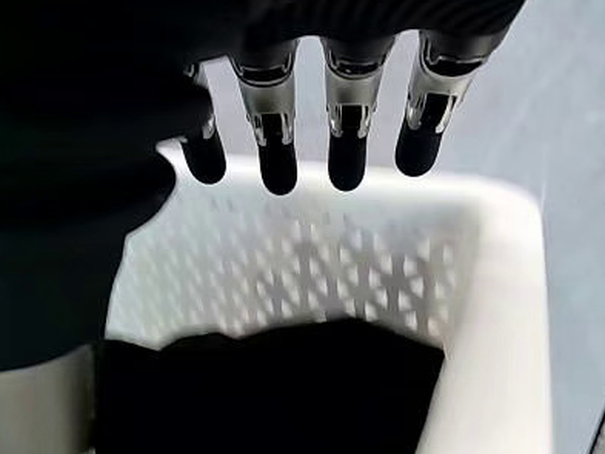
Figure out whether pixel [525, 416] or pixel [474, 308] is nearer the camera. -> pixel [525, 416]
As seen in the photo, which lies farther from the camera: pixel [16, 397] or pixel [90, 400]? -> Pixel [90, 400].
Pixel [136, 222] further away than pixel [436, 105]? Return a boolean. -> False
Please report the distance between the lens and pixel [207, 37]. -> Pixel [207, 37] sits about 6.6 cm away.
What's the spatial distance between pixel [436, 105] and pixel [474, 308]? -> Approximately 6.2 cm.
